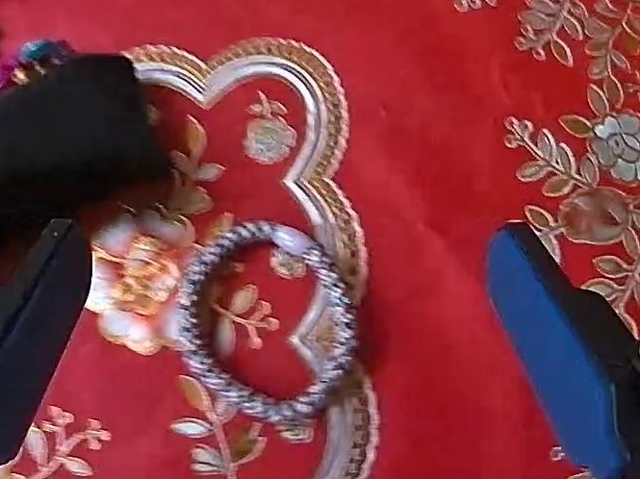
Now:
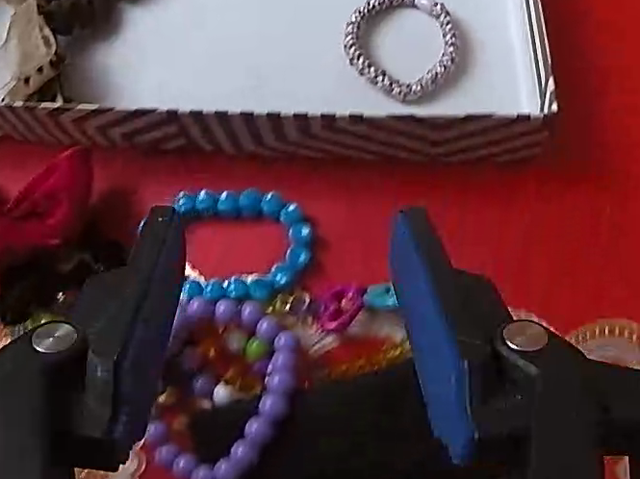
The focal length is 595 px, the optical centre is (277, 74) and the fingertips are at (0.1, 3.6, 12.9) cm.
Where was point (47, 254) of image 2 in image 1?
out of view
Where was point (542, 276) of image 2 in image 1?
[186, 17]
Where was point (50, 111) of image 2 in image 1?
out of view
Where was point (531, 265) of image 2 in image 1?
[176, 11]
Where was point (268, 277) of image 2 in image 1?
out of view
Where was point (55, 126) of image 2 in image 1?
out of view
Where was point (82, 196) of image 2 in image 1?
out of view
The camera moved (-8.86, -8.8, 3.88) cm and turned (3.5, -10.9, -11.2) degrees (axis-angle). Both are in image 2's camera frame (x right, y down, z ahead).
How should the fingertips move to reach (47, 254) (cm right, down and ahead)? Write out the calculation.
Match in image 1: out of view, so can't triangulate
Depth ≈ 21.8 cm
Right of the camera ≈ -9.2 cm
Down from the camera ≈ 7.2 cm
Offset = (right, down, depth) - fingertips = (-9.2, 7.2, 21.8) - (0.1, 3.6, 12.9) = (-9.3, 3.6, 8.9) cm
Between the fingers? no
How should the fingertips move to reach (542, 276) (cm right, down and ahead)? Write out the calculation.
Match in image 1: (186, 17)
Lens distortion: too large to triangulate
Depth ≈ 20.0 cm
Right of the camera ≈ 10.0 cm
Down from the camera ≈ 7.6 cm
Offset = (right, down, depth) - fingertips = (10.0, 7.6, 20.0) - (0.1, 3.6, 12.9) = (9.9, 4.0, 7.1) cm
Between the fingers? no
